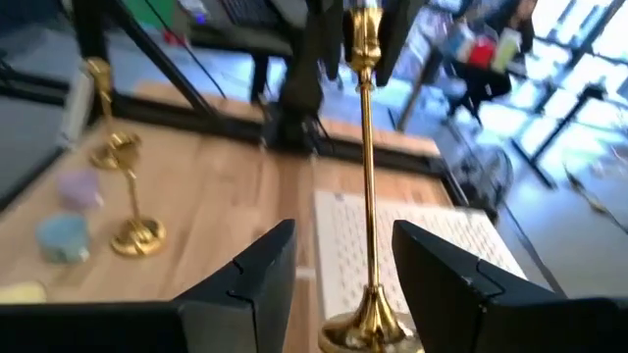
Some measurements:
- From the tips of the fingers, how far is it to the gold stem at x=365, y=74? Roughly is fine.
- 12 centimetres.
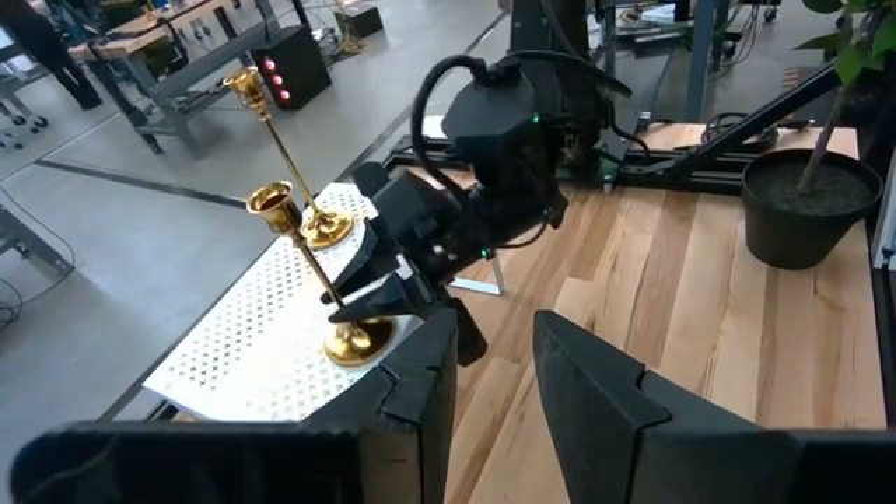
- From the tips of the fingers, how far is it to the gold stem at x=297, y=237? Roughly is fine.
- 27 centimetres.
